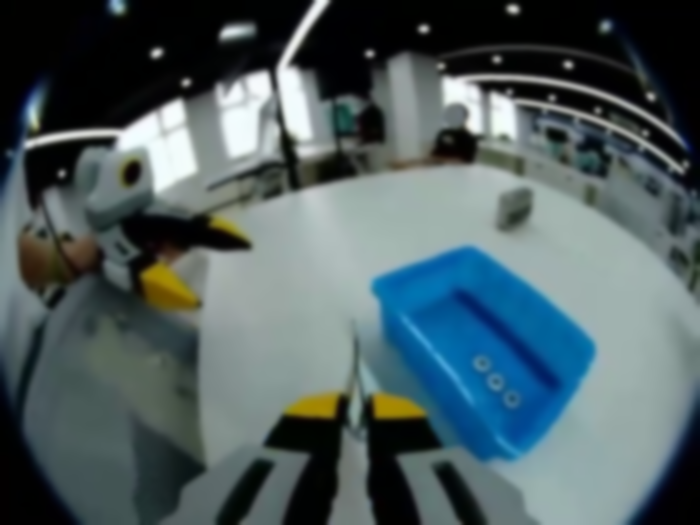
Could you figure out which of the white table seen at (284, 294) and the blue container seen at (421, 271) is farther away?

the white table

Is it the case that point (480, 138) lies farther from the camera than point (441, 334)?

yes

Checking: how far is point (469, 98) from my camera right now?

3478 mm

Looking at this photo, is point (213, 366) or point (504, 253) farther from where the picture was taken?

point (504, 253)

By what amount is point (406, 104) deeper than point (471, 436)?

2690 mm

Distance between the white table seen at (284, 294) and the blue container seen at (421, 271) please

163 mm

